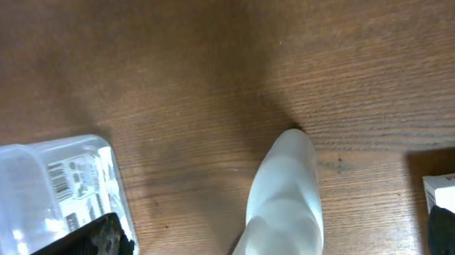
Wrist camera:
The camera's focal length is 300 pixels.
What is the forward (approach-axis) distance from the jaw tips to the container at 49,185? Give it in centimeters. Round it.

6 centimetres.

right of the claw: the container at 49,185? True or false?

False.

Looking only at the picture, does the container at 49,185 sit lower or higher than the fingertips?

Higher.

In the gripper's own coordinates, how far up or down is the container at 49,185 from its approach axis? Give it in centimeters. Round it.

Down: 3 centimetres.

